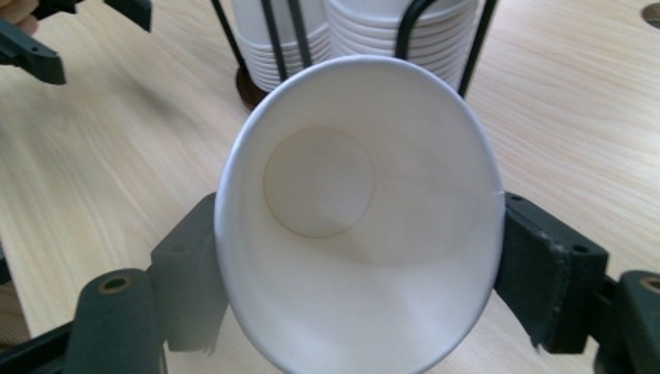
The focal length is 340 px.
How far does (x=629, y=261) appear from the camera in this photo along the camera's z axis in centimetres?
17.9

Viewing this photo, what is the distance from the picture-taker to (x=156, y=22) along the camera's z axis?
378 mm

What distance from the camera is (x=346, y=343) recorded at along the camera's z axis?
0.083 m

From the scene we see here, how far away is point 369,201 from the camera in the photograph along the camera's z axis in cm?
13.3

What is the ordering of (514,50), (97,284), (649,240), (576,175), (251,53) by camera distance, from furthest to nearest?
1. (514,50)
2. (251,53)
3. (576,175)
4. (649,240)
5. (97,284)

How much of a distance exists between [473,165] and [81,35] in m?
0.465

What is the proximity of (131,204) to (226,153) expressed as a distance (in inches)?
2.97

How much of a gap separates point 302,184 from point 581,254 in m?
0.089

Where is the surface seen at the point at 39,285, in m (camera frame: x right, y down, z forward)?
(-0.183, 0.063, 0.212)

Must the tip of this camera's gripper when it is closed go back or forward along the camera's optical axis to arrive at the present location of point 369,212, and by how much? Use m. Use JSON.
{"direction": "forward", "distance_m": 0.019}

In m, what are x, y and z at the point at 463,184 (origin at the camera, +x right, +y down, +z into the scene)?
(0.036, 0.000, 0.091)

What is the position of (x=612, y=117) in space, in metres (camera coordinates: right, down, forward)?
(0.198, -0.048, 0.235)

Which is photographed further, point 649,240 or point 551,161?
point 551,161

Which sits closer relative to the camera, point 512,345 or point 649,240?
point 512,345

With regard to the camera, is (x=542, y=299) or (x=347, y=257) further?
(x=347, y=257)

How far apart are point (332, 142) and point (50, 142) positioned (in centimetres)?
29.3

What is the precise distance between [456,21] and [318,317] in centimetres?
13.9

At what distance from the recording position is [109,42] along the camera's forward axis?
36.6 cm

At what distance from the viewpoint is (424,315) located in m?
0.089

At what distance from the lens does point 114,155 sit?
0.885 ft

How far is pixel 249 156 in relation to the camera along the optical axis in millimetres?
80

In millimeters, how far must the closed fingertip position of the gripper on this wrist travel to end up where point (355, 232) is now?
23

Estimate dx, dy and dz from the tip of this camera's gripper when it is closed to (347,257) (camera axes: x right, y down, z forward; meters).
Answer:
(-0.002, 0.019, 0.007)

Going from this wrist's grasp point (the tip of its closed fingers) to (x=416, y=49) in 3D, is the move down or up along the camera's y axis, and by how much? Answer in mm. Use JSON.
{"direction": "up", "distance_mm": 69}

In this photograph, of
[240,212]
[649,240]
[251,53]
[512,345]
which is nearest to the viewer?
[240,212]

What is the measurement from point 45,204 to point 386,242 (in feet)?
0.872

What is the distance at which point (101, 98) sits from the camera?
313 millimetres
